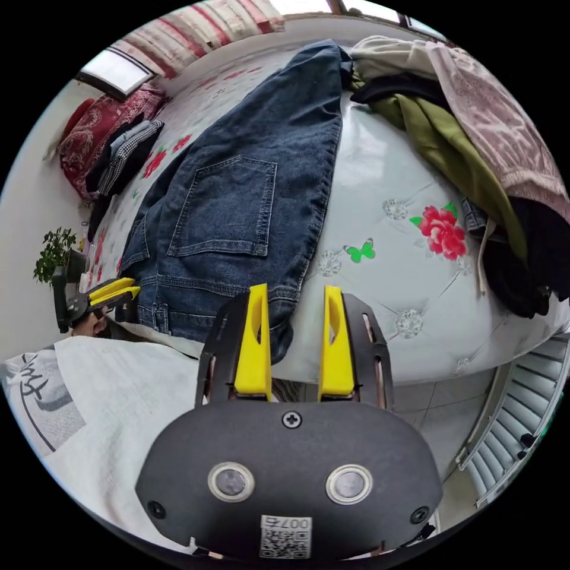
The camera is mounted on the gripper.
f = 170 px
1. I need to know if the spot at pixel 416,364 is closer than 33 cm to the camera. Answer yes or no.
Yes.
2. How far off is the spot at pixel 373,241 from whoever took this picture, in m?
0.171 m.
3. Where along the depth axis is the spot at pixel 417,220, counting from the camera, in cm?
15.5 cm.
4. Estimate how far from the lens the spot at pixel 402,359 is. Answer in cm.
14.9 cm.
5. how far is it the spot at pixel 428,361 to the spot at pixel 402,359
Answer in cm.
3.6 cm.
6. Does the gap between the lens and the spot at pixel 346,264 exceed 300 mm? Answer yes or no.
No.
